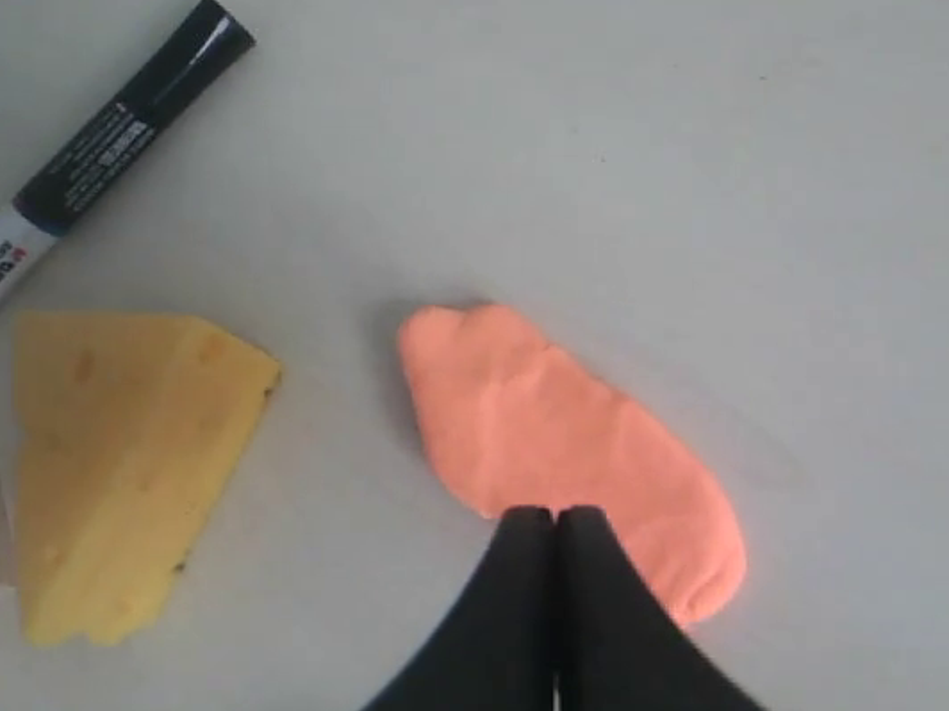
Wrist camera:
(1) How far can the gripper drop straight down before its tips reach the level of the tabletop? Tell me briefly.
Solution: I'd estimate 0.066 m.
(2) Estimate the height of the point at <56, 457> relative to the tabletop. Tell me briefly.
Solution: It's 0.035 m up.
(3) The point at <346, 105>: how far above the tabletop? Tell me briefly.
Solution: Its height is 0.000 m.
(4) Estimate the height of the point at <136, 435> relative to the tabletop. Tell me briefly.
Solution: It's 0.035 m up.
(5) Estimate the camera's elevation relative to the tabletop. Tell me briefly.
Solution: The camera is at 0.187 m.
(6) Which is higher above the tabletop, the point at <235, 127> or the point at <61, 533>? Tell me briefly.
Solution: The point at <61, 533> is higher.
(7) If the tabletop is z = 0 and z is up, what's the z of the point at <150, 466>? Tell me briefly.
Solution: It's 0.028 m up.
